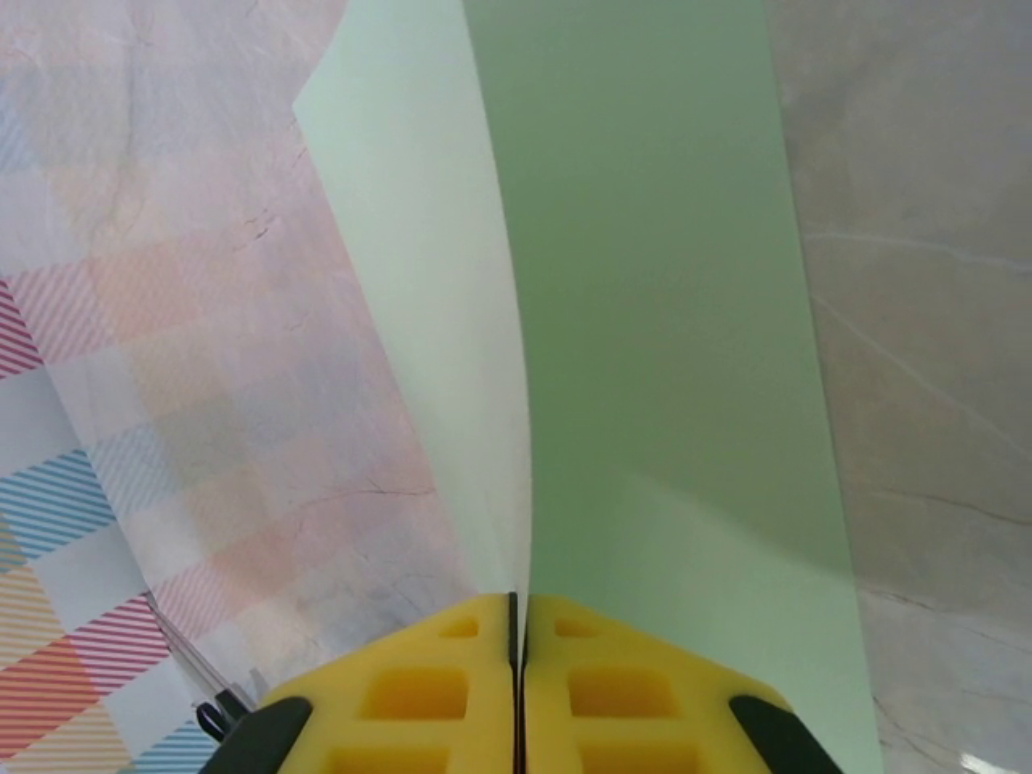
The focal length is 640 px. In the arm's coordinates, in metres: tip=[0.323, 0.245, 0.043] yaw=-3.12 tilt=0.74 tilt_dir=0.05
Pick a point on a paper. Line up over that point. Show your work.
Paper: pixel (689, 508)
Where the gripper would land: (641, 520)
Gap right in the image ≈ 0.009 m
Gap up in the image ≈ 0.008 m
Image right, in the arm's axes = (cos(yaw), sin(yaw)) = (cos(-3.12), sin(-3.12)) = (-1.000, -0.022)
Image up, in the arm's axes = (-sin(yaw), cos(yaw)) = (0.022, -1.000)
Move = gap right · image right + gap up · image up = 0.009 · (-1.000, -0.022) + 0.008 · (0.022, -1.000) = (-0.009, -0.008) m
New position = tip + move = (0.323, 0.245) + (-0.009, -0.008) = (0.314, 0.237) m
Distance to move = √((-0.009)² + (-0.008)²) = 0.012 m
Lined up to begin with (within 0.02 m)? 0.012 < 0.02, so yes
